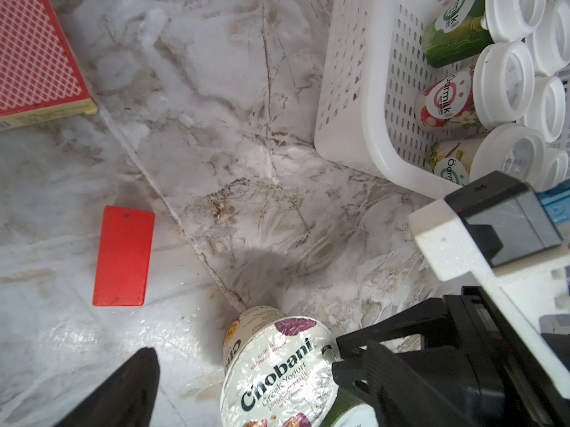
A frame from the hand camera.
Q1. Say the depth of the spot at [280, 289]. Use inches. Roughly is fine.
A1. Around 9 in.

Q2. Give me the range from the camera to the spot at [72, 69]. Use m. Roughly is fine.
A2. Around 0.13 m.

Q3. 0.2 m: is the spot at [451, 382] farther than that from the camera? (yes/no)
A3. No.

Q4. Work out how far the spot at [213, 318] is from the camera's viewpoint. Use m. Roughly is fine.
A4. Around 0.19 m.

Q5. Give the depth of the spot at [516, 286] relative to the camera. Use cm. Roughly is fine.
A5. Around 10 cm.

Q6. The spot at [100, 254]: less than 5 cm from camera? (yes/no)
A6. No.

